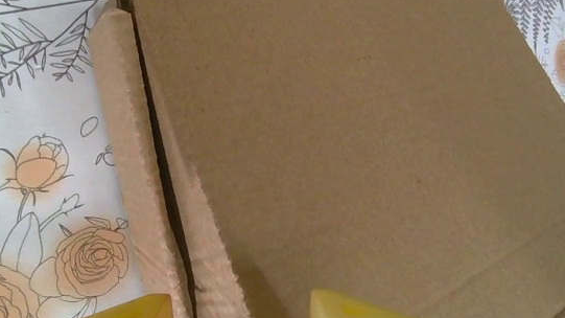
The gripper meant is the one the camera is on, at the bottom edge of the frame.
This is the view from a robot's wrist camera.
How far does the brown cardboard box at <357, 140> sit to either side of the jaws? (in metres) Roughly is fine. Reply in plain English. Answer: The side-to-side move that centers the gripper on the brown cardboard box at <357, 140> is 0.04 m to the right.
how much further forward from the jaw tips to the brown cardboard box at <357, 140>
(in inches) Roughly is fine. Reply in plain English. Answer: The approach-axis offset between the TCP and the brown cardboard box at <357, 140> is 2 in.
